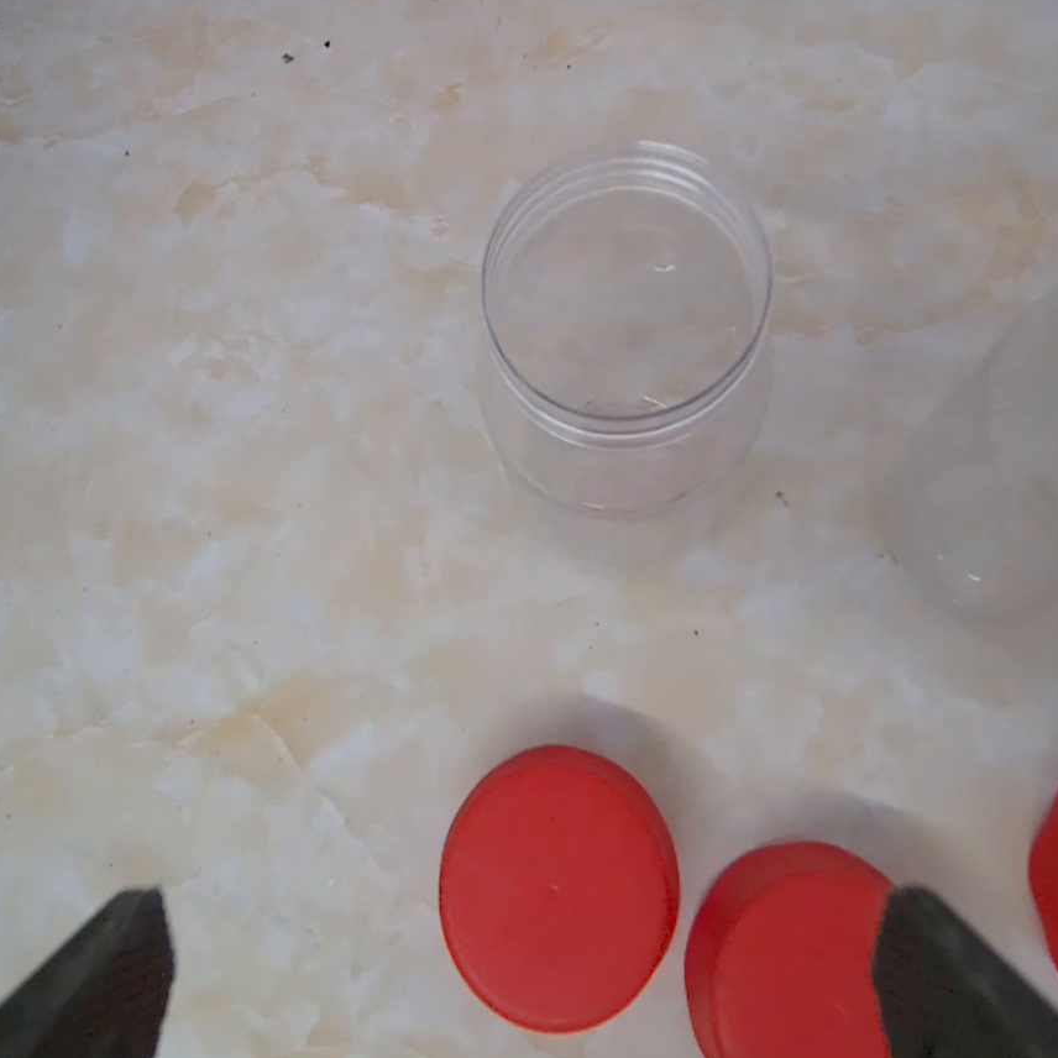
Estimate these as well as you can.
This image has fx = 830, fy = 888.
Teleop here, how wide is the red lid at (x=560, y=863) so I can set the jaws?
Best guess: 6.6 cm.
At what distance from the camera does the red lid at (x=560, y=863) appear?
It's 23.1 cm away.
